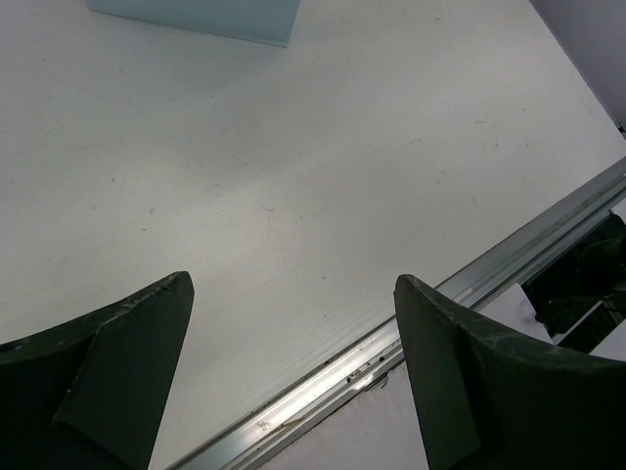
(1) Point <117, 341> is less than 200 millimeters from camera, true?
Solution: Yes.
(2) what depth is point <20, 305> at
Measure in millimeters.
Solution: 307 millimeters.
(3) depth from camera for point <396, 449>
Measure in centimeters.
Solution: 35.9 centimeters.
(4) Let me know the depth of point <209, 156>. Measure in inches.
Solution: 15.1 inches.
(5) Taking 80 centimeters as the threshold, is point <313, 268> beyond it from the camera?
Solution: No.
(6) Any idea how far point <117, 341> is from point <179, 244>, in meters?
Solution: 0.271 meters.
